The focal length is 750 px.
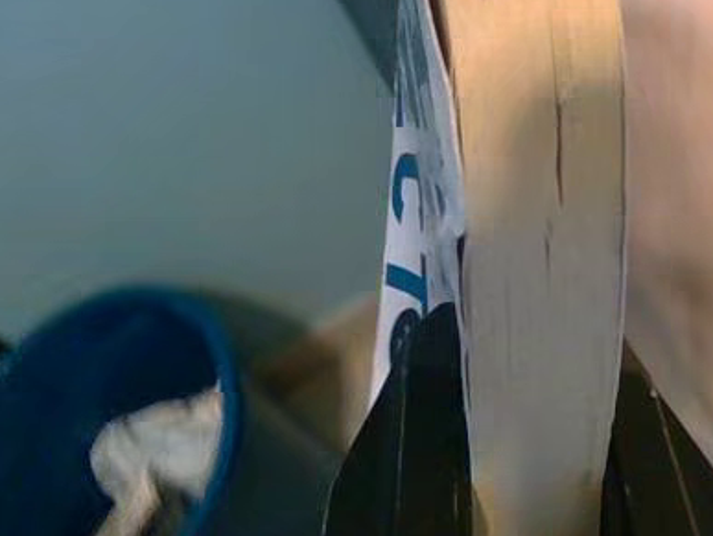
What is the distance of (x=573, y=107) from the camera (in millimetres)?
61

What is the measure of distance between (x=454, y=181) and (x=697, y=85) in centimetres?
23.3

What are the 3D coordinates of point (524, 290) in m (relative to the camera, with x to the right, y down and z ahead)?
(0.014, 0.002, 0.062)

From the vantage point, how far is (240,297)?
31.74 inches

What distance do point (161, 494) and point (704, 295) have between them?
1.755ft

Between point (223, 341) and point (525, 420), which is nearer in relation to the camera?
point (525, 420)

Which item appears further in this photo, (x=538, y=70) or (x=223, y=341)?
(x=223, y=341)

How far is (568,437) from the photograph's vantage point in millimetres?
66

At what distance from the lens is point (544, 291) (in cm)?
6.2

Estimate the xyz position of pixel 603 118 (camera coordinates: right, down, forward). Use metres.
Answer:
(0.021, -0.013, 0.061)

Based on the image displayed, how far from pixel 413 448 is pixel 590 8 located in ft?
0.139

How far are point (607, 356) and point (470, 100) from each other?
2.5cm

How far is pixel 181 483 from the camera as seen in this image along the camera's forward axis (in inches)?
26.72

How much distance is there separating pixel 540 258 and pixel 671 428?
0.025 meters

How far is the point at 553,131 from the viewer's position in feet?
0.201

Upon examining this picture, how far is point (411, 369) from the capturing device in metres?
0.079

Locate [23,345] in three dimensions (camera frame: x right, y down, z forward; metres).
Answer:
(-0.302, 0.069, 0.717)

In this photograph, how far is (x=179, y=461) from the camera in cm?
69.4

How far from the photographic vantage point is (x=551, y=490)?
0.067m
